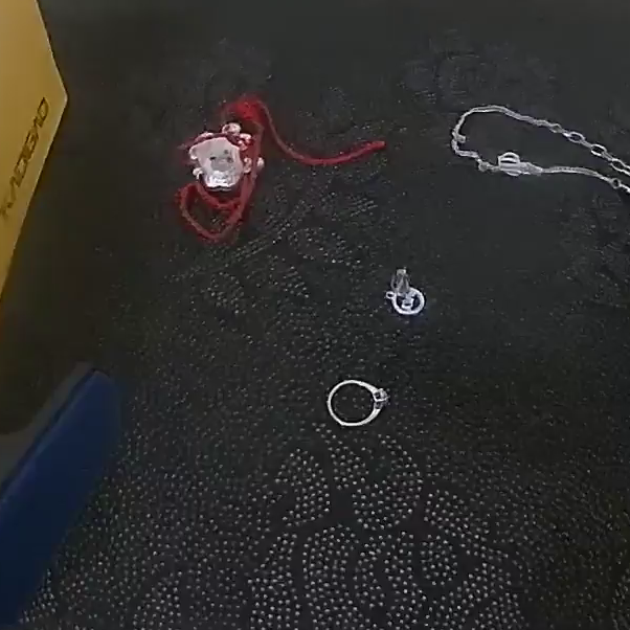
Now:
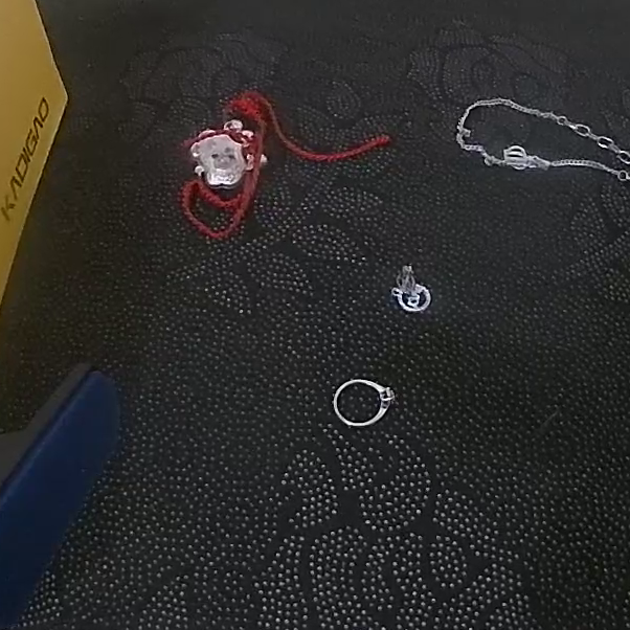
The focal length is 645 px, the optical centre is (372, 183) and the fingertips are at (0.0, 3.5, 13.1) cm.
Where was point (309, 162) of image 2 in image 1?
[305, 166]
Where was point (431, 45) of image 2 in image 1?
[424, 52]
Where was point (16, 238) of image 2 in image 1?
[14, 238]
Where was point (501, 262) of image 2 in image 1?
[492, 266]
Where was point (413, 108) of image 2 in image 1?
[407, 114]
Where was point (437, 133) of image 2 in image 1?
[431, 139]
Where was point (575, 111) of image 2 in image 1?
[566, 118]
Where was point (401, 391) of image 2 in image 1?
[393, 392]
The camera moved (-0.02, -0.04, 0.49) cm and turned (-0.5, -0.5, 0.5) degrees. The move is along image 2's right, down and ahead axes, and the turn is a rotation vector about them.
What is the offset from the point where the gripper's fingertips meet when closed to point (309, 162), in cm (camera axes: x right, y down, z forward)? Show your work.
Match in image 1: (305, 166)
Lens distortion: small
Without the rotation = (305, 166) rotated by (0.5, 0.5, -0.5) degrees = (310, 161)
Disparity in x = 310 − 309 = 1 px, too small to triangulate
Estimated depth ≈ 30.7 cm
Right of the camera = (x − centre x) × depth / focal length = (309 − 372) × 30.7 / 645 = -3.0 cm
Down from the camera = (y − centre y) × depth / focal length = (162 − 183) × 30.7 / 645 = -1.0 cm
From the fingertips = (right, down, depth) − fingertips = (-3.0, -1.0, 30.7) − (0.0, 3.5, 13.1) = (-3.0, -4.5, 17.6) cm
Would the fingertips close on that exact spot? no
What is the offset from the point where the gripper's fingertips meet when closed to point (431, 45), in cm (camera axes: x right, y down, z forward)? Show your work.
Match in image 1: (424, 52)
Lens distortion: small
Without the rotation = (424, 52) rotated by (0.5, 0.5, -0.5) degrees = (429, 46)
Disparity in x = 429 − 431 = -2 px, too small to triangulate
Estimated depth ≈ 36.9 cm
Right of the camera ≈ 3.4 cm
Down from the camera ≈ -8.1 cm
From the fingertips = (right, down, depth) − fingertips = (3.4, -8.1, 36.9) − (0.0, 3.5, 13.1) = (3.4, -11.6, 23.8) cm
Would the fingertips close on that exact spot? no
